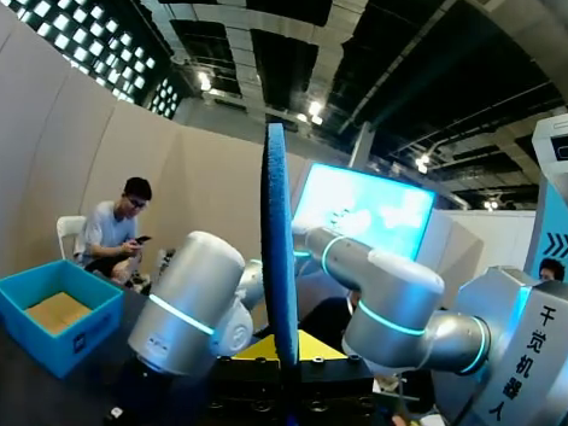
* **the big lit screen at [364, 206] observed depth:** 182.2 centimeters
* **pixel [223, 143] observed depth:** 249.2 centimeters
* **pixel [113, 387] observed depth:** 42.5 centimeters
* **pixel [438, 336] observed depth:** 33.3 centimeters
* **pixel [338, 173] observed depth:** 199.6 centimeters
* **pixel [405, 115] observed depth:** 515.1 centimeters
